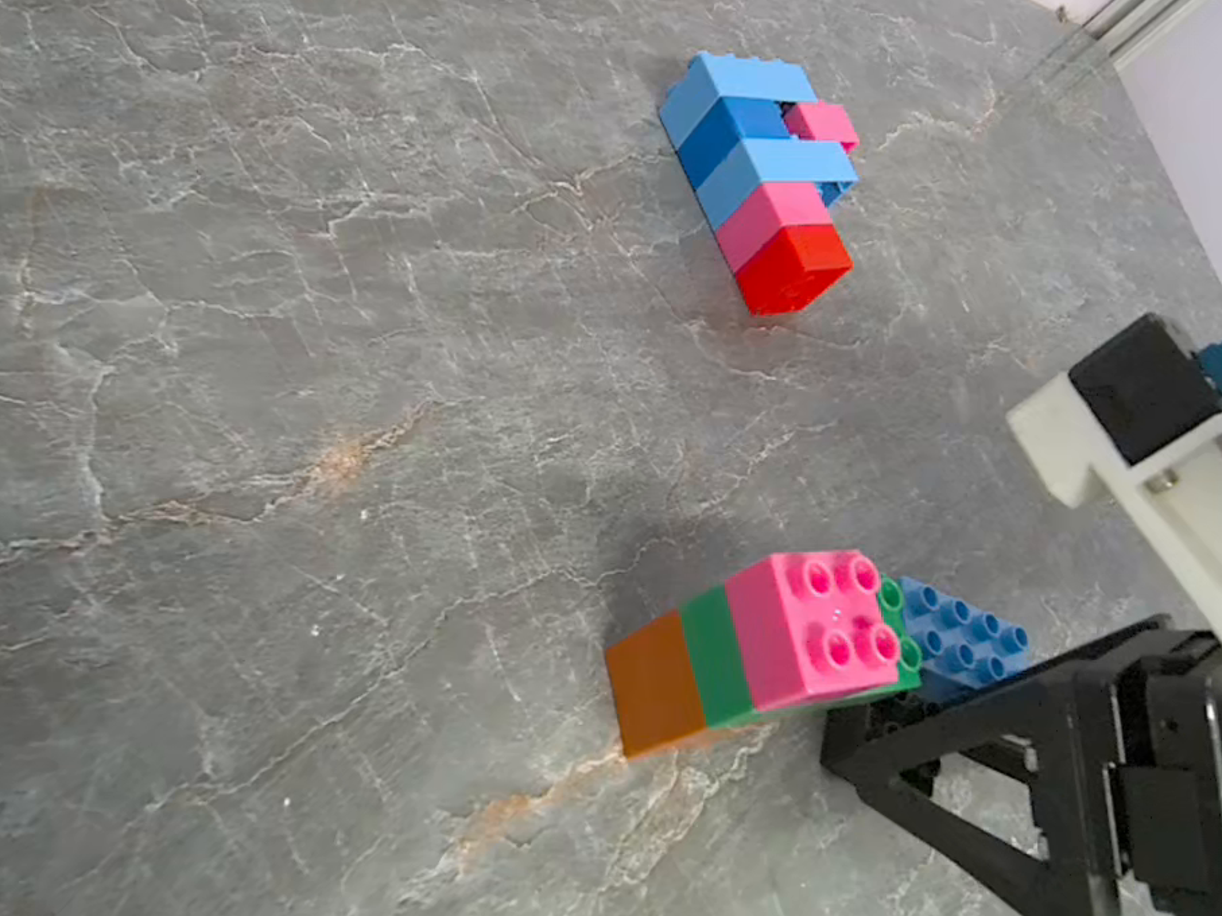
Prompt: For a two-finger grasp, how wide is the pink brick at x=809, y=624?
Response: About 3.7 cm

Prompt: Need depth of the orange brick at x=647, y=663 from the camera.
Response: About 25.7 cm

